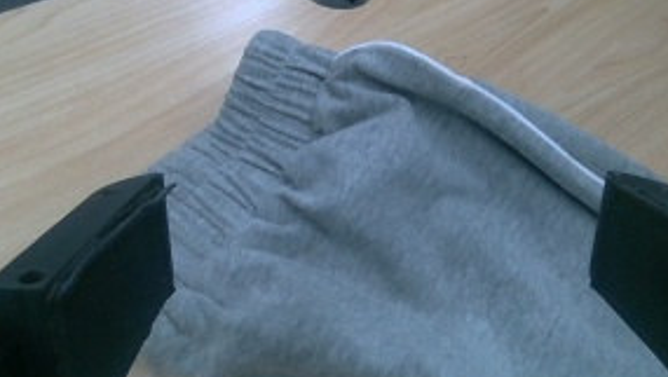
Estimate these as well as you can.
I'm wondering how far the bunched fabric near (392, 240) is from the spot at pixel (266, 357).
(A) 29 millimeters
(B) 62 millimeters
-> (B)
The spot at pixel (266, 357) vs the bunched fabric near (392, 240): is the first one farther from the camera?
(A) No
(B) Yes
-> (A)
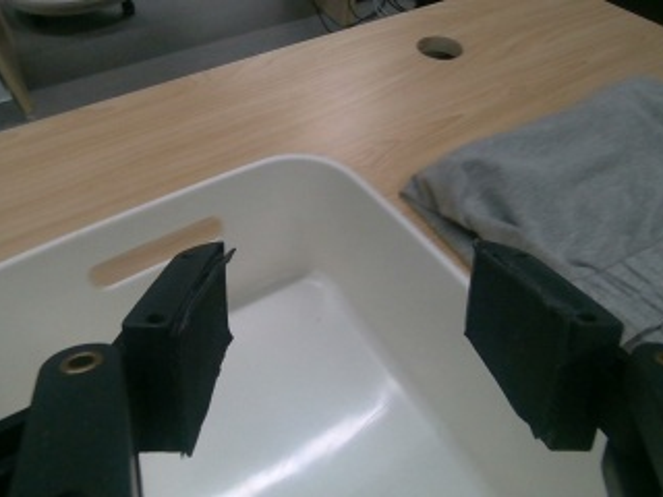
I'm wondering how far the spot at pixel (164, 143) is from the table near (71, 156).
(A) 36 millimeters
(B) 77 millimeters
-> (B)
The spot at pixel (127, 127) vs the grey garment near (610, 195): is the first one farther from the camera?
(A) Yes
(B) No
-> (A)
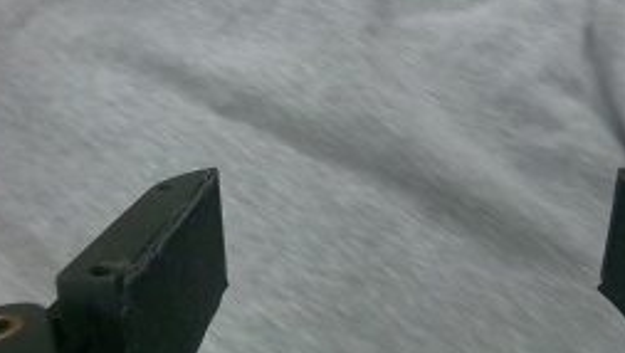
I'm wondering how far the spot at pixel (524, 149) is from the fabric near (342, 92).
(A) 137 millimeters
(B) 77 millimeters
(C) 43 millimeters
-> (B)
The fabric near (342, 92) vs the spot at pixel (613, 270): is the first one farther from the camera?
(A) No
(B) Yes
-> (B)
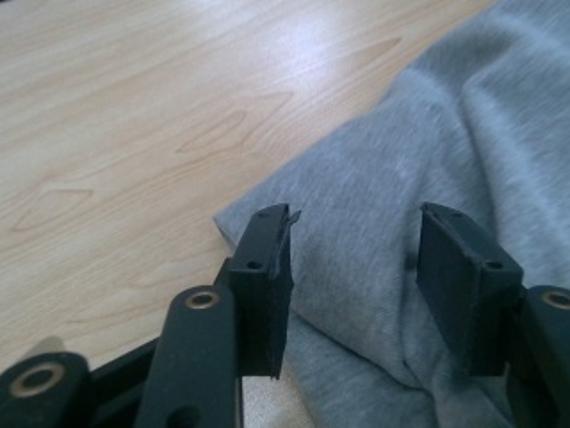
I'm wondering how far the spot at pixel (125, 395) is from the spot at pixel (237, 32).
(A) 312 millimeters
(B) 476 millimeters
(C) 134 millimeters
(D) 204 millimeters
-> (D)
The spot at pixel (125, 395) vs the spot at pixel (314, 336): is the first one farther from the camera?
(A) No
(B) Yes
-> (A)
